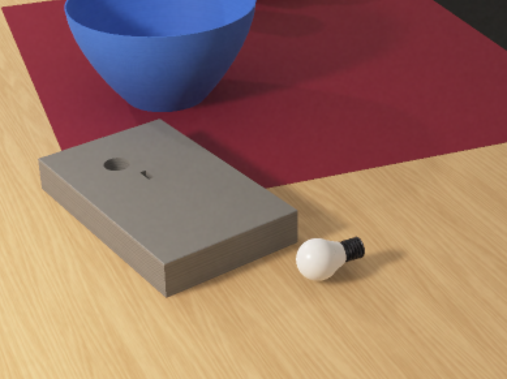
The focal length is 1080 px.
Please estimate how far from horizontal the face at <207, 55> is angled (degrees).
70
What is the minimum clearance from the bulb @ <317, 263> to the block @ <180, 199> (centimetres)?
2.5
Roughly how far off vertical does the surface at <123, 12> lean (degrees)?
24
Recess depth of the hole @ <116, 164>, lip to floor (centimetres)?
0.8
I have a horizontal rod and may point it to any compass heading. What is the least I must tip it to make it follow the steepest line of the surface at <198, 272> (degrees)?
90
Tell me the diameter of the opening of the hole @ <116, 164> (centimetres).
1.9
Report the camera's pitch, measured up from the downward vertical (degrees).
60
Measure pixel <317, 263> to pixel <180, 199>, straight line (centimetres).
10.8
